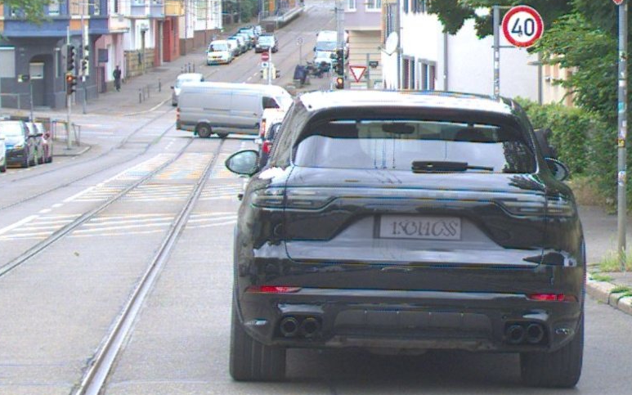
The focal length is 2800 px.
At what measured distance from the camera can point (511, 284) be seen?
1470cm

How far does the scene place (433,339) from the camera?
14.8m

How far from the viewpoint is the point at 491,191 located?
14735 millimetres

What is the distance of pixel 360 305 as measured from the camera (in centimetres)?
1458

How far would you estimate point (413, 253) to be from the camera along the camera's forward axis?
1457 cm

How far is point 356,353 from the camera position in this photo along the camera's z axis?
15.3m

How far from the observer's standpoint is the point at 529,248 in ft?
48.1

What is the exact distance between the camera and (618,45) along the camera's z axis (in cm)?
3645

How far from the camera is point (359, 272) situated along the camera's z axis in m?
14.6
